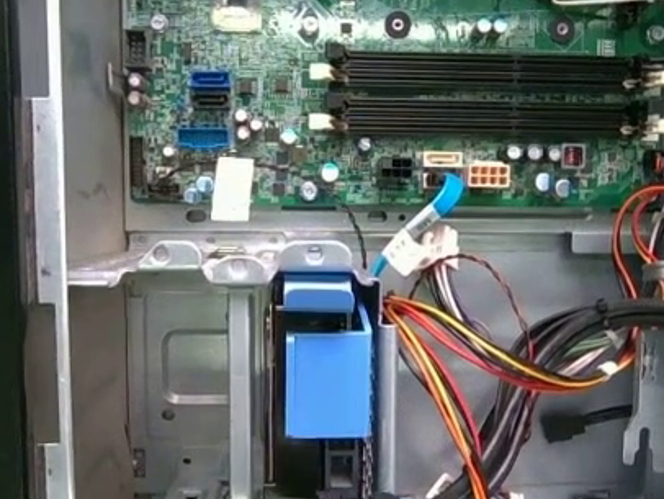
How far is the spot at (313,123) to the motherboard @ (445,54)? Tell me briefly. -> My estimate is 0.070 m.
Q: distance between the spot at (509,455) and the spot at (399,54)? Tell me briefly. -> Just about 0.177 m.
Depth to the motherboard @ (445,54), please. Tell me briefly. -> The motherboard @ (445,54) sits about 0.293 m away.
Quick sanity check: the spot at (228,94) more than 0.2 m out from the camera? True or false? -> true
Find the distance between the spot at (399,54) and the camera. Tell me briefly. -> Depth: 0.291 m.
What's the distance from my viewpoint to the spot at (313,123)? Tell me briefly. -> Roughly 0.277 m from the viewpoint.
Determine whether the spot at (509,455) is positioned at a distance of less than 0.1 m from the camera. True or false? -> false
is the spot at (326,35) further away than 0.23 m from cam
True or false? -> true
